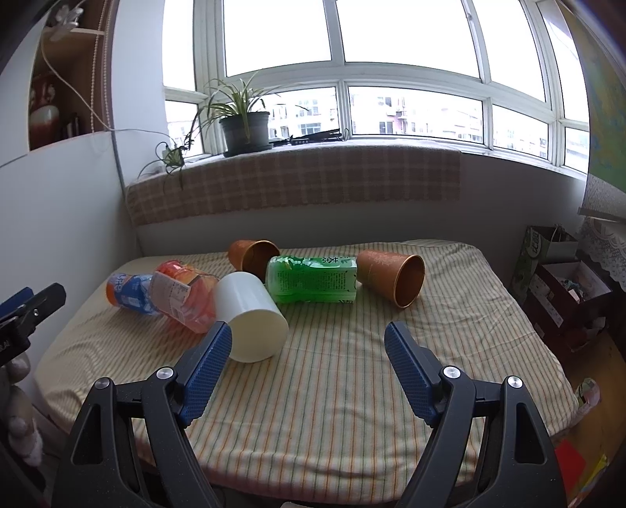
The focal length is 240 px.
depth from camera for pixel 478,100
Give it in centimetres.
Depth: 90 centimetres.
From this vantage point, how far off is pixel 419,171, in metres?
0.48 metres or so.
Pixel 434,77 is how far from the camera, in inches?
Pixel 434,77 sits about 34 inches away.
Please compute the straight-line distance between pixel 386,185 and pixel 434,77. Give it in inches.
~40 inches
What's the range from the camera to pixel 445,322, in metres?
0.26 metres or so.
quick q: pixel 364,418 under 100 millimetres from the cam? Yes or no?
no
